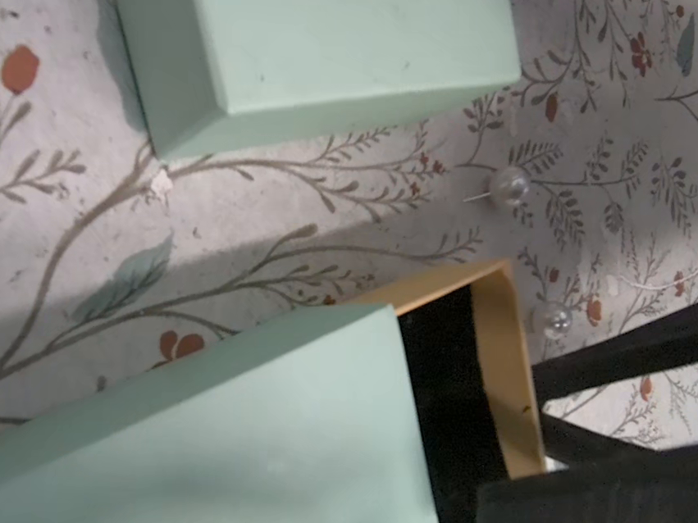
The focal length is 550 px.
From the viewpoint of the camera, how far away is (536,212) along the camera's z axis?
228 millimetres

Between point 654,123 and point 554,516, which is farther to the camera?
point 654,123

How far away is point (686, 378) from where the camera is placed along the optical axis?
30.7 cm

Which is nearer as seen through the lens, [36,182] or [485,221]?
[36,182]

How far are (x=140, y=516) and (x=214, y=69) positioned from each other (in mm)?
72

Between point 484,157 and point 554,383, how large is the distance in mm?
86

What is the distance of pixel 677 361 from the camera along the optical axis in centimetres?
14.7

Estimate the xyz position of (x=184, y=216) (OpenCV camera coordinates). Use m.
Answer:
(-0.040, -0.010, 0.131)

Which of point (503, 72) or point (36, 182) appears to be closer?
point (36, 182)

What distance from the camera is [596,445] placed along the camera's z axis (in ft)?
0.511

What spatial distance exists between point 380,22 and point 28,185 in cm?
8.1

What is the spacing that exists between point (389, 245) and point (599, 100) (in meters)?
0.139

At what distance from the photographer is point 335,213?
0.162 meters

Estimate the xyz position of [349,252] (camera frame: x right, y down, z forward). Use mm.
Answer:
(-1, -1, 164)

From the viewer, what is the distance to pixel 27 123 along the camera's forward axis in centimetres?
10.9

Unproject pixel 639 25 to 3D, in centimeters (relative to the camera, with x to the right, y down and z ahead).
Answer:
(12.8, -9.7, 29.0)

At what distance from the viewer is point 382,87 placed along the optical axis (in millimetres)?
126

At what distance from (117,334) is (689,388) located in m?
0.299

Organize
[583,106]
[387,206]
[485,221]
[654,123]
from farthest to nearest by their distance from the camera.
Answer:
[654,123] → [583,106] → [485,221] → [387,206]

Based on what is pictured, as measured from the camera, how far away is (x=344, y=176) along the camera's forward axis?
0.542 feet

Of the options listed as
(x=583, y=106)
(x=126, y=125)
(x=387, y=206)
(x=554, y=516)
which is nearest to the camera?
(x=554, y=516)

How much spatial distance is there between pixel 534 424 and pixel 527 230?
91mm

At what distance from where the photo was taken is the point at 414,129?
186mm
